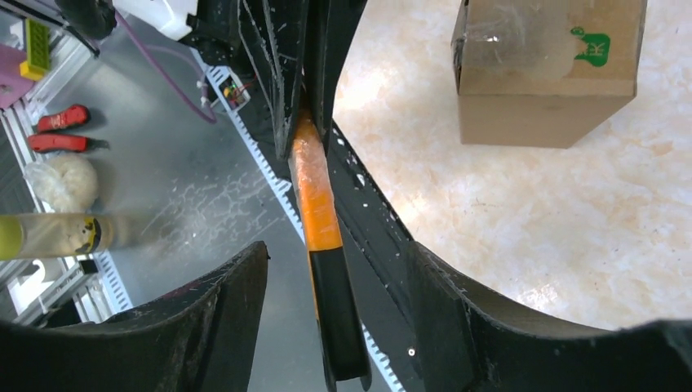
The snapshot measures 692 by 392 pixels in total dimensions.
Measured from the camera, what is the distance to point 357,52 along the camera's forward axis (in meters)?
0.495

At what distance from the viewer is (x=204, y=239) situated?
0.562 meters

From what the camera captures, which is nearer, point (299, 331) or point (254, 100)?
point (299, 331)

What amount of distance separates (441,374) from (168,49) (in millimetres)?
687

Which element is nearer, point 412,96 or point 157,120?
point 412,96

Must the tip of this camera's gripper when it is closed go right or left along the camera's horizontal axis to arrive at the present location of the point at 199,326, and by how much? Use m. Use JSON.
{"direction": "left", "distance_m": 0.028}

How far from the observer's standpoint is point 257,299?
128 mm

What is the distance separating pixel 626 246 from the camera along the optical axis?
381 millimetres

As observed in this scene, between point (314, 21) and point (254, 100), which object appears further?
point (254, 100)

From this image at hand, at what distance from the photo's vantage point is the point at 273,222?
1.711ft

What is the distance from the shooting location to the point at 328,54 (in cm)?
15.6

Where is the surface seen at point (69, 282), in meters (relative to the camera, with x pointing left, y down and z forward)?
(0.505, 0.154, 0.637)

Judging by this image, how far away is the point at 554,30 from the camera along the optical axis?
251 mm

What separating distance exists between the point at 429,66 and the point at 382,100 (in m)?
0.074

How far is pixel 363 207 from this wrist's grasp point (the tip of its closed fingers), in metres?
0.334

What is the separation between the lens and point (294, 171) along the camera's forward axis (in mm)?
170

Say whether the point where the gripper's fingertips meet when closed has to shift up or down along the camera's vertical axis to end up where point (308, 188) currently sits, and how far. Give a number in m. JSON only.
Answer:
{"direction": "up", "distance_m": 0.025}

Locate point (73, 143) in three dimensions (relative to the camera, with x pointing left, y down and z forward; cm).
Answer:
(51.4, -10.4, 65.8)

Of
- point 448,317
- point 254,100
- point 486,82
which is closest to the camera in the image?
point 448,317

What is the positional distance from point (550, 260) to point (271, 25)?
0.400 metres

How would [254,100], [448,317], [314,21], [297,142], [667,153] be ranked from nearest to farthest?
[448,317], [314,21], [297,142], [667,153], [254,100]

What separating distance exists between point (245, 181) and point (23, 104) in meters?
0.598

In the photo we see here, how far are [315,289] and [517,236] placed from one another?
1.149ft

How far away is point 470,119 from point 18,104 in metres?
0.931

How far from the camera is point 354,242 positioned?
47.9 centimetres

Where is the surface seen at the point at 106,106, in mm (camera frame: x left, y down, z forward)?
(451, -173, 657)

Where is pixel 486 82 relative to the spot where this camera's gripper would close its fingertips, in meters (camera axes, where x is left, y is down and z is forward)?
(-0.111, -0.108, 0.117)
